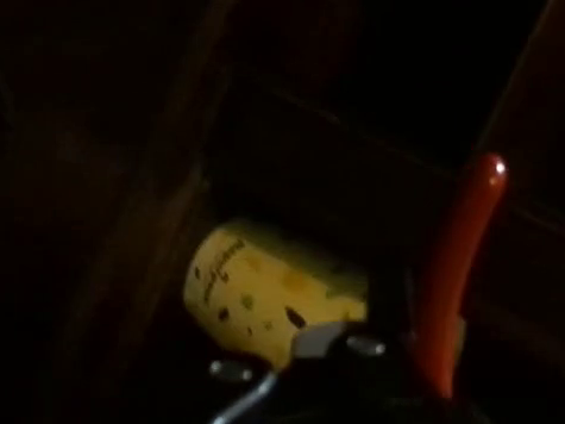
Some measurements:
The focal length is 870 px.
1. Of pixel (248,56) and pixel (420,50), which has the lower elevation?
Pixel (248,56)
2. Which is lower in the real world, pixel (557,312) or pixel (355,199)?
Pixel (355,199)
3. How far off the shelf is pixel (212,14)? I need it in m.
Roughly 0.000 metres
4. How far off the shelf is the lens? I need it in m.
Roughly 0.280 metres
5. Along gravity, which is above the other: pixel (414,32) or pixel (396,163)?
Pixel (396,163)
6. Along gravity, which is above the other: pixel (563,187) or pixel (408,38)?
Pixel (563,187)
